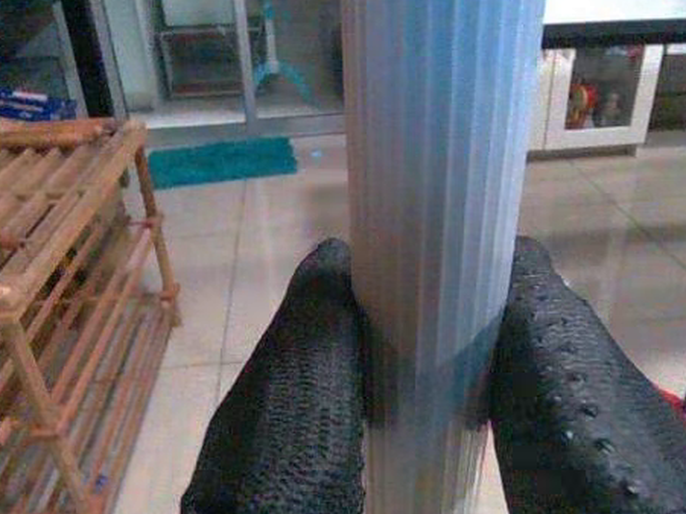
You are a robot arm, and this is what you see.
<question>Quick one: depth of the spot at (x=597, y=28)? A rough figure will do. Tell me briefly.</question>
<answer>The spot at (x=597, y=28) sits 68 centimetres from the camera.</answer>
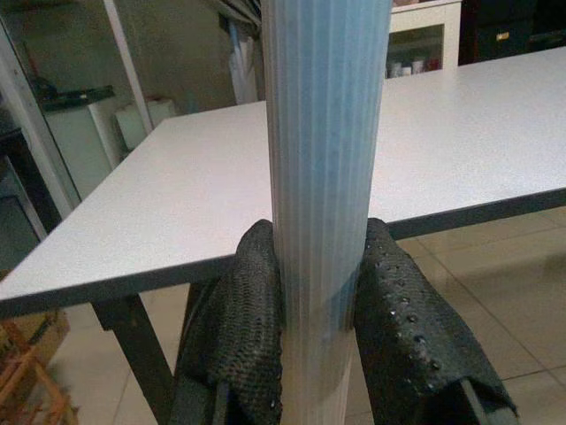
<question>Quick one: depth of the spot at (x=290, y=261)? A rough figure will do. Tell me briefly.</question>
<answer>The spot at (x=290, y=261) sits 8 centimetres from the camera.</answer>
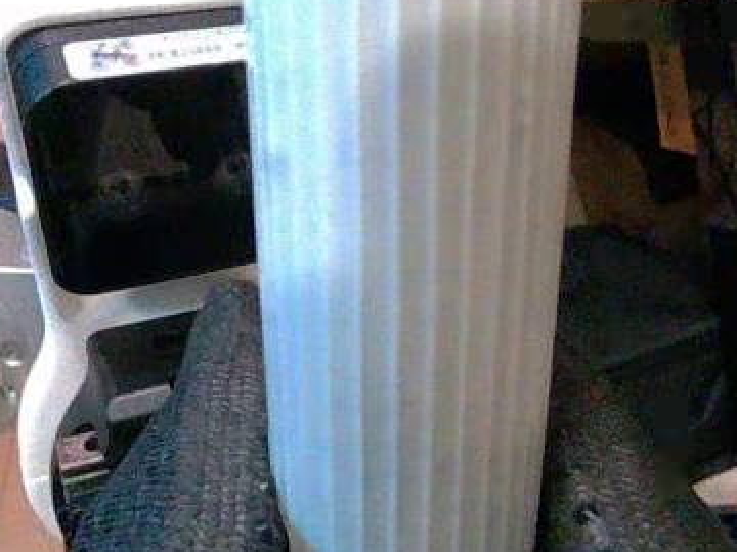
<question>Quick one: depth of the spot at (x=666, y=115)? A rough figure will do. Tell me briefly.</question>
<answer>The spot at (x=666, y=115) sits 104 centimetres from the camera.</answer>
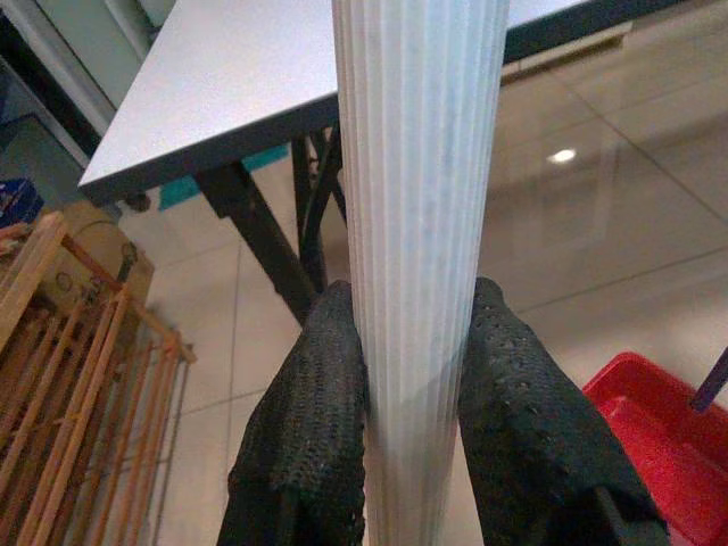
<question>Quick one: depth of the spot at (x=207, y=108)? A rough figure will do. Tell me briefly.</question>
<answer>The spot at (x=207, y=108) sits 28 centimetres from the camera.</answer>
